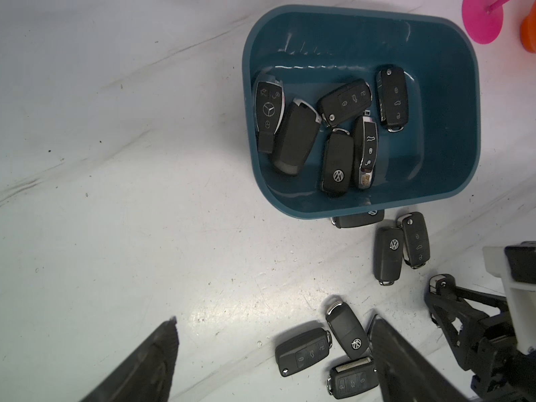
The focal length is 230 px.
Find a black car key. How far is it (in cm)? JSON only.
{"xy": [303, 350], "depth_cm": 25.3}
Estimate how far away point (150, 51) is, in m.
0.210
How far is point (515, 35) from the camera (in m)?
0.321
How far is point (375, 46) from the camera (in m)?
0.244
